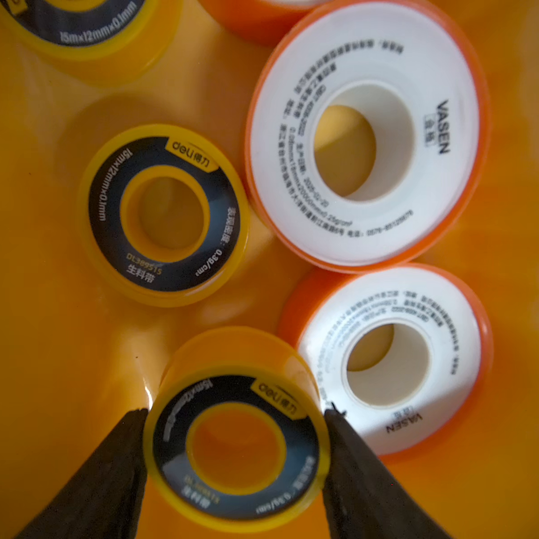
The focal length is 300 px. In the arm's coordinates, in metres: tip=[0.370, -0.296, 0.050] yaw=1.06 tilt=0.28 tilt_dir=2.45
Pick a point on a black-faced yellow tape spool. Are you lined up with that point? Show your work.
Black-faced yellow tape spool: pixel (166, 277)
Going straight down, the gripper lands at: (228, 431)
Gap right in the picture ~ -0.019 m
Gap up in the picture ~ 0.044 m
Picture right, in the arm's axes = (cos(yaw), sin(yaw)) = (cos(1.06), sin(1.06)) = (0.489, 0.872)
Picture up, in the arm's axes = (-sin(yaw), cos(yaw)) = (-0.872, 0.489)
Move = gap right * picture right + gap up * picture up = -0.019 * (0.489, 0.872) + 0.044 * (-0.872, 0.489) = (-0.048, 0.005) m
New position = tip + move = (0.370, -0.296) + (-0.048, 0.005) = (0.322, -0.291) m
Length of the move = sqrt((-0.048)**2 + 0.005**2) = 0.048 m
Lined up (within 0.02 m)? 0.048 >= 0.02, so no
